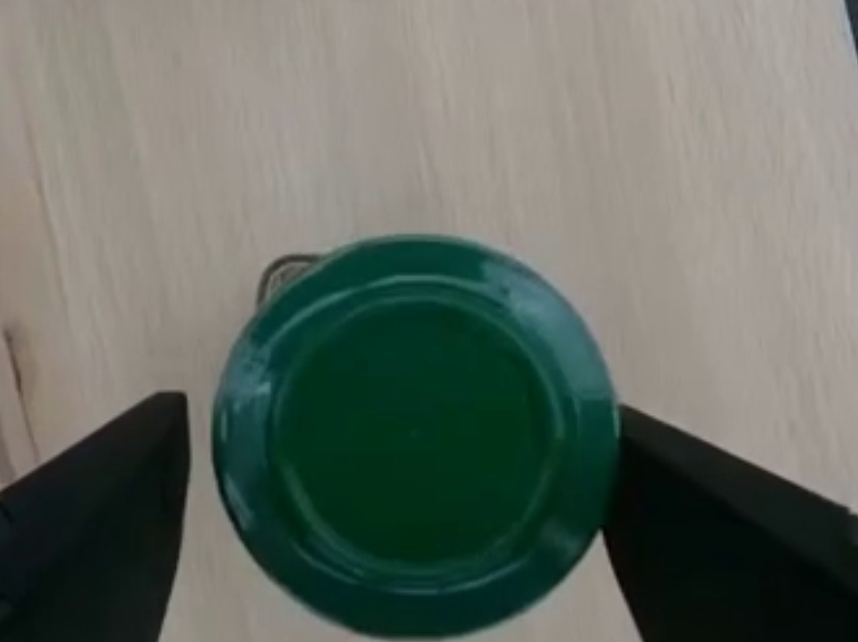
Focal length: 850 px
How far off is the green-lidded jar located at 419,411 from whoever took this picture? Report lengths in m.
Around 0.091 m.

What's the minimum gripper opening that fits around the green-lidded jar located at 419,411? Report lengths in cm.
That'd be about 4.4 cm.

